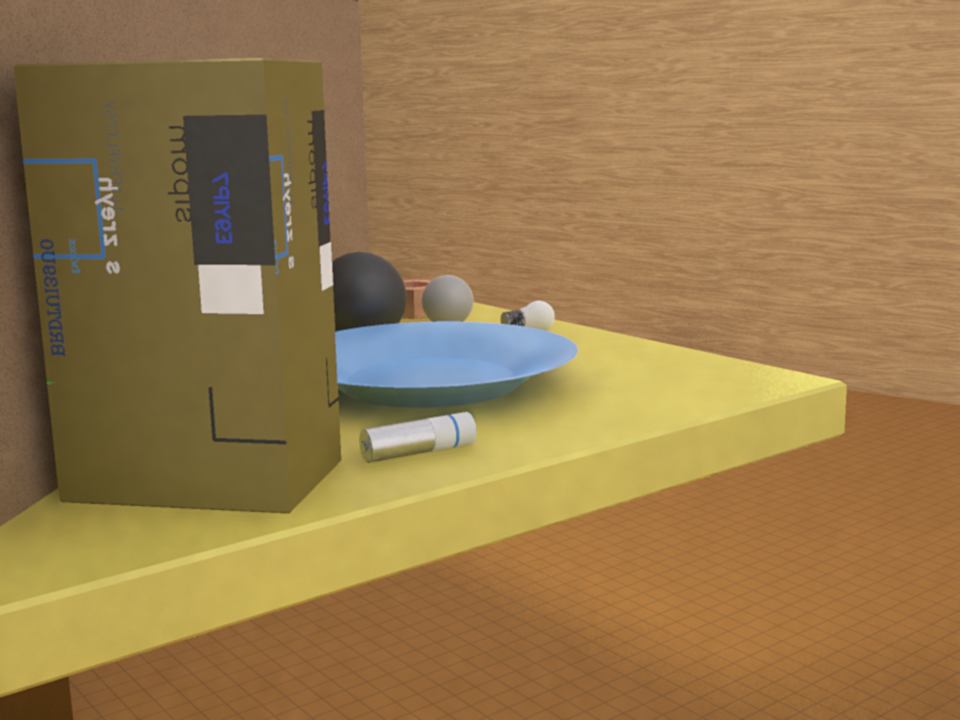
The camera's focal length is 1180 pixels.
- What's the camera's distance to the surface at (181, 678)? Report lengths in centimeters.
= 215.2
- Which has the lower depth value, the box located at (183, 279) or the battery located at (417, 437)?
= box
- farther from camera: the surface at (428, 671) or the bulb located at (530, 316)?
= surface at (428, 671)
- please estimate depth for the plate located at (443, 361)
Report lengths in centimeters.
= 66.4
